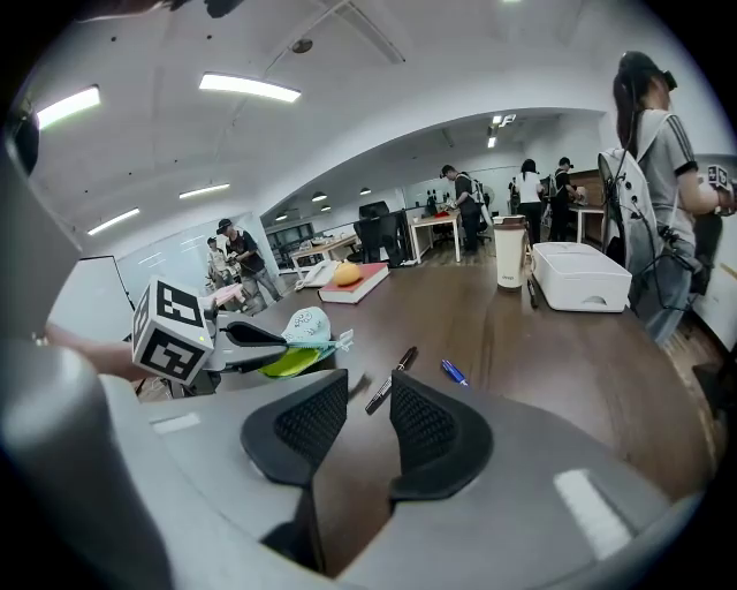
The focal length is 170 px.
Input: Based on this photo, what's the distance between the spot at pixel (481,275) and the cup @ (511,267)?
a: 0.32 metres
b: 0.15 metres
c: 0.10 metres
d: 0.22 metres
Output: b
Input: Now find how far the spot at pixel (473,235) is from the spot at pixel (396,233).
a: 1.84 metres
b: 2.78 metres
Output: a
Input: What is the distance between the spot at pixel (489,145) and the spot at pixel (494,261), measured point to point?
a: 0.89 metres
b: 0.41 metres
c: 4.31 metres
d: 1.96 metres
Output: c
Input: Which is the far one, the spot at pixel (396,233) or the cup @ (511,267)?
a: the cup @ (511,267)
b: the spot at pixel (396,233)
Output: b
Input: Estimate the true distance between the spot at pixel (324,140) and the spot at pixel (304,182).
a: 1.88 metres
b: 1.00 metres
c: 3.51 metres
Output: b
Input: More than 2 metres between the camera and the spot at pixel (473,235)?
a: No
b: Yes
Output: b
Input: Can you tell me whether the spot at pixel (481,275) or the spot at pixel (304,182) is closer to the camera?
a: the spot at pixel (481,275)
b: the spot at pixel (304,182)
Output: a
